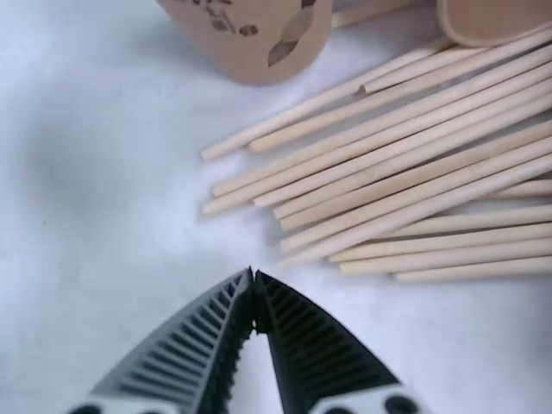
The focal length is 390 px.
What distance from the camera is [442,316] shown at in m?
0.13

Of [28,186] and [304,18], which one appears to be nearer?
[304,18]

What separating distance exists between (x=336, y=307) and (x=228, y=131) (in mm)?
78

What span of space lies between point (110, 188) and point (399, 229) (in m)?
0.11

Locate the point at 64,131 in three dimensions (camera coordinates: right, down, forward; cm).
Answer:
(-8.7, -3.1, 16.0)

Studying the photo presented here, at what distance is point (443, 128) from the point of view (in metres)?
0.14

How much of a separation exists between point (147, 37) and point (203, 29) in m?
0.06

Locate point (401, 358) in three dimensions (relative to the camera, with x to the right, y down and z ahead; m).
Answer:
(0.042, 0.051, 0.133)

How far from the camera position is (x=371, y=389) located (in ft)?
0.26

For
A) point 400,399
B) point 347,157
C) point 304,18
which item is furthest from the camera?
point 347,157

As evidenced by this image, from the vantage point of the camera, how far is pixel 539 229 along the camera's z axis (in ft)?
0.44

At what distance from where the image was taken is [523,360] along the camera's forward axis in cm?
12.9

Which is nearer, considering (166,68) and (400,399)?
(400,399)

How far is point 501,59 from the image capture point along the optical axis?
0.14 m

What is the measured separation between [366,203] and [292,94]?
0.169 ft

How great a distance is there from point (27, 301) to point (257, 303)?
0.314ft

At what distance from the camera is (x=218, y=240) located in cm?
14.6

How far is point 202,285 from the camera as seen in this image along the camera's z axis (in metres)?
0.14

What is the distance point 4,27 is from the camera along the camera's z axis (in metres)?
0.17

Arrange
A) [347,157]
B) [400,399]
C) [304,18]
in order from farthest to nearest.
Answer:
[347,157]
[304,18]
[400,399]

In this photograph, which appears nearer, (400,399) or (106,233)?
(400,399)

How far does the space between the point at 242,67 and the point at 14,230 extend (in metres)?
0.11

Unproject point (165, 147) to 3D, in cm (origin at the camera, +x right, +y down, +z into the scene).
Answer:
(-4.4, -2.4, 15.4)
